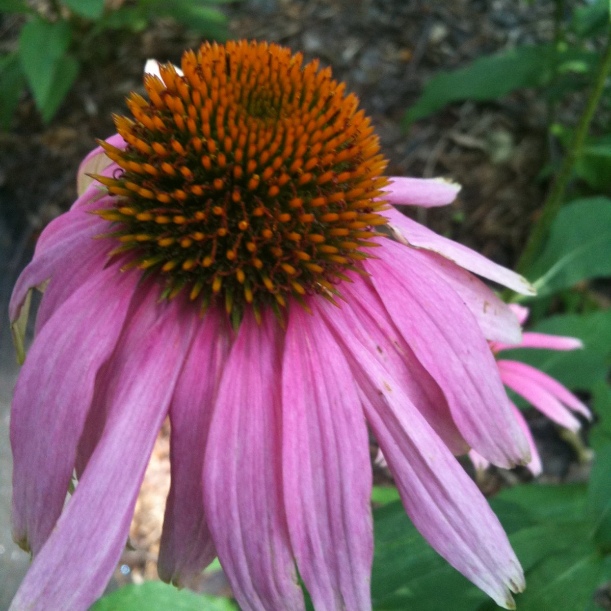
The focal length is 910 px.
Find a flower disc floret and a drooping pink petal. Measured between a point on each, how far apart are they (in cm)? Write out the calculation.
Flower disc floret: at (246, 177), depth ~ 12.9 cm
Drooping pink petal: at (59, 399), depth ~ 11.9 cm
Difference across the image ~ 3.9 cm
Depth difference = 12.9 - 11.9 = 1.0 cm
Total distance = sqrt(difference across the image**2 + depth difference**2) = sqrt(3.9**2 + 1.0**2) = 4.0 cm
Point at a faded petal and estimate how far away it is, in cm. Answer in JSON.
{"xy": [435, 483], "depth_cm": 11.9}
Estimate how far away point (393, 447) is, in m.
0.120
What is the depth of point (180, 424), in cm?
12.2
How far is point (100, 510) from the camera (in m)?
0.113
